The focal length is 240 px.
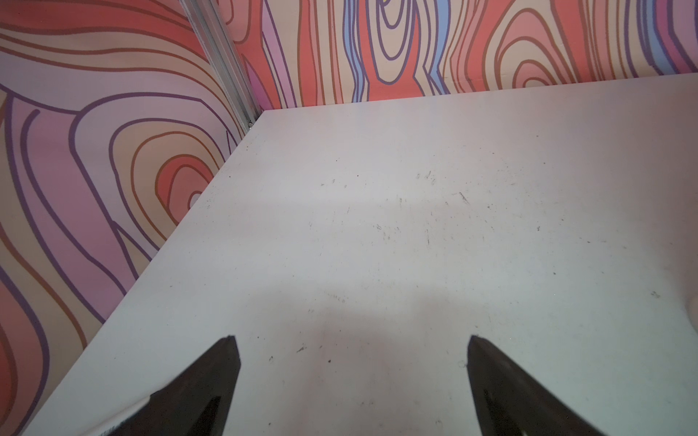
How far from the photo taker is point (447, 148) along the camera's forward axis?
28.7 cm

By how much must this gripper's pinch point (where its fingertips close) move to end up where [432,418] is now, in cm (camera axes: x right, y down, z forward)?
(4.5, 5.6, 4.0)

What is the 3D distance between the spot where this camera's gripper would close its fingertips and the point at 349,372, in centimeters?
7.6

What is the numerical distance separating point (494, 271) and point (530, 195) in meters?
0.09

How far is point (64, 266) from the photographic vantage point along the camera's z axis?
0.23 meters

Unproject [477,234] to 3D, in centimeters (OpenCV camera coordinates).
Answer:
(10.8, 1.6, 20.6)

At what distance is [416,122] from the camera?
13.14 inches

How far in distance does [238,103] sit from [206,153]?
0.385 ft

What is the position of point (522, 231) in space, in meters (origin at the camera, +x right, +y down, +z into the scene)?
(0.141, 0.014, 0.201)

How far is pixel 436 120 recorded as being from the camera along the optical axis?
32.9 centimetres

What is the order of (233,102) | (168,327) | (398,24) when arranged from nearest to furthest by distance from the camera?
(168,327), (398,24), (233,102)

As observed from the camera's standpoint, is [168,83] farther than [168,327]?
Yes

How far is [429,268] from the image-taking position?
193 millimetres

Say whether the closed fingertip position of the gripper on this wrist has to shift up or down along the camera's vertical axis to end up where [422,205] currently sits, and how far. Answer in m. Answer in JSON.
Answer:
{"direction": "up", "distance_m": 0.058}

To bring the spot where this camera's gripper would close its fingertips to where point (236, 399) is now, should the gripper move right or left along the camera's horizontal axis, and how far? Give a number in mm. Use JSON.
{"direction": "left", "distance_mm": 74}

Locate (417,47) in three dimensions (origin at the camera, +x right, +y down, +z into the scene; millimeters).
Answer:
(100, -234, 366)

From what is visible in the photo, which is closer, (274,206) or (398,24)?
(274,206)

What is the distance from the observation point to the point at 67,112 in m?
0.23

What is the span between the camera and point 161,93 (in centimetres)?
32.2

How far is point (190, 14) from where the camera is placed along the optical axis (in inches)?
14.00

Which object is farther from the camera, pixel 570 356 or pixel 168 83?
pixel 168 83

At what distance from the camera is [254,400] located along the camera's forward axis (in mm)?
155

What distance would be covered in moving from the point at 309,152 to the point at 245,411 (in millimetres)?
263

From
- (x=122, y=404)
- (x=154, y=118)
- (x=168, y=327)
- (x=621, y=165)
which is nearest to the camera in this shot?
(x=122, y=404)

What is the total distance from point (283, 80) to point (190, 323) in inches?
15.23

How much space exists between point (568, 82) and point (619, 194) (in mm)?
244

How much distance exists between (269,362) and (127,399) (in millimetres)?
101
